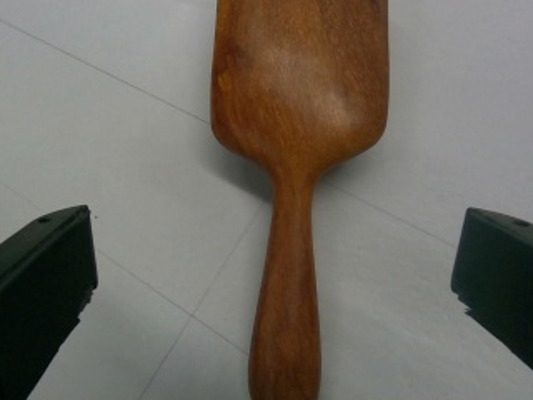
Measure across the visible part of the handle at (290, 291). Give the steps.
True size ≈ 2.3 cm
Endpoints: (260, 291), (315, 291)
Size in pixels = 315 − 260 = 55 px
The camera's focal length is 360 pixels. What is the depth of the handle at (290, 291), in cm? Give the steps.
Depth = focal length × true size ÷ size in pixels = 360 × 2.3 ÷ 55 = 15.1 cm
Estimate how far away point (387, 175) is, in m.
0.18
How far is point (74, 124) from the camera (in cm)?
22.1
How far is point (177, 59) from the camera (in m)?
0.23
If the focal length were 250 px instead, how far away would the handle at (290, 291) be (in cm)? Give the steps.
Depth = focal length × true size ÷ size in pixels = 250 × 2.3 ÷ 55 = 10.5 cm
